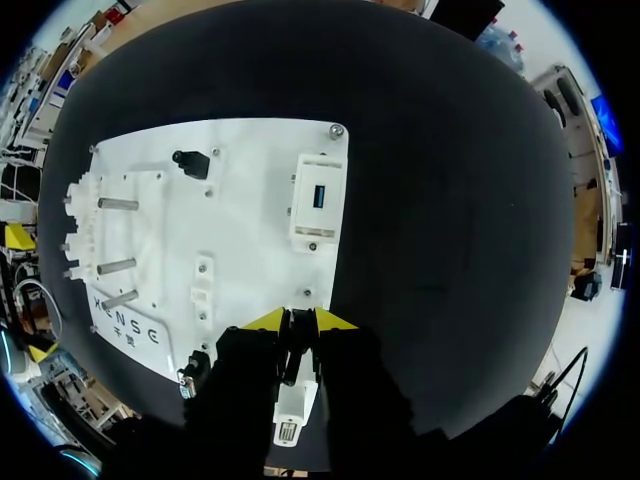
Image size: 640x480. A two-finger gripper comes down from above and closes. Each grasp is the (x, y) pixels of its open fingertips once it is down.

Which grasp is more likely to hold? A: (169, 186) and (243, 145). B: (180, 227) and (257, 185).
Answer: A

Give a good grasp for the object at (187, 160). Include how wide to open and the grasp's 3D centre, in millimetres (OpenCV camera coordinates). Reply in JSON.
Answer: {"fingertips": [[183, 178], [226, 157]], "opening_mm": 35, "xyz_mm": [-69, -44, 123]}

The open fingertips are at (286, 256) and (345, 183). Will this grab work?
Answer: No

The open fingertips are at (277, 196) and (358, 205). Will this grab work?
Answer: Yes

